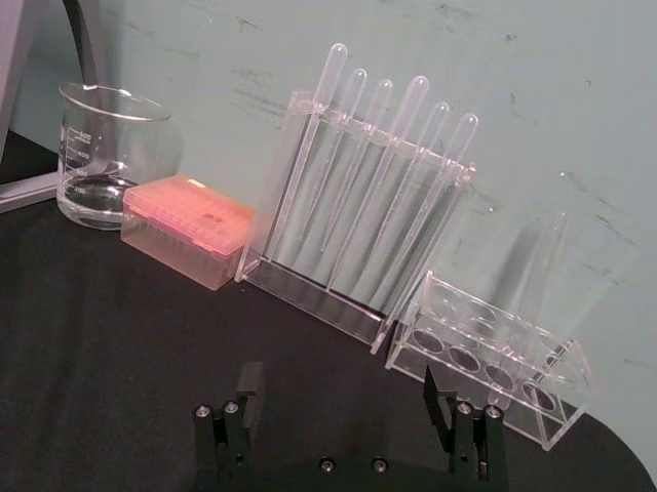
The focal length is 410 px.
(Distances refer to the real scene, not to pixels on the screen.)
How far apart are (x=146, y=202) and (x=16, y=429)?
20.6 cm

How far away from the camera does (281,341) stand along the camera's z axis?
1.124 ft

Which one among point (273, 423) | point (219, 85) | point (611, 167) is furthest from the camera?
point (219, 85)

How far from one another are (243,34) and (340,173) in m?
0.160

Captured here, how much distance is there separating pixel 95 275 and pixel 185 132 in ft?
0.598

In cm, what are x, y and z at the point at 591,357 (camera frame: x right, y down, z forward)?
(26.0, 10.9, 39.2)

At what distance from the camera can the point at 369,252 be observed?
0.417 m

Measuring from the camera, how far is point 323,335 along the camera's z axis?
368 millimetres

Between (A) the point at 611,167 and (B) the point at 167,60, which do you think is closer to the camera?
(A) the point at 611,167

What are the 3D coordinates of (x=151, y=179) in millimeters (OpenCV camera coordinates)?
(-174, -66, 401)

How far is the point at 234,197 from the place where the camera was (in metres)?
0.443

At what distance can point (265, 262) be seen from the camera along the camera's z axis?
43.2cm

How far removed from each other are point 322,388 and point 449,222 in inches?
7.62

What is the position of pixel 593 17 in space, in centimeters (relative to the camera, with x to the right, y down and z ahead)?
(19.9, -17.0, 29.7)

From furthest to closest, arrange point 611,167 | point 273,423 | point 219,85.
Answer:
point 219,85 → point 611,167 → point 273,423

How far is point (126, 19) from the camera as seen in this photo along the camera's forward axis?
40.9 centimetres

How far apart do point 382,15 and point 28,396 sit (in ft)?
1.223

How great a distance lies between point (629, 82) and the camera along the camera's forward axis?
304mm

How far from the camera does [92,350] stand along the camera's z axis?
10.64 inches

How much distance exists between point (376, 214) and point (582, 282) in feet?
0.654

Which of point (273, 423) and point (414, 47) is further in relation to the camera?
point (414, 47)

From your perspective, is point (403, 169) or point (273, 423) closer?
point (273, 423)

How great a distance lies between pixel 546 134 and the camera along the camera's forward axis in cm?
33.4
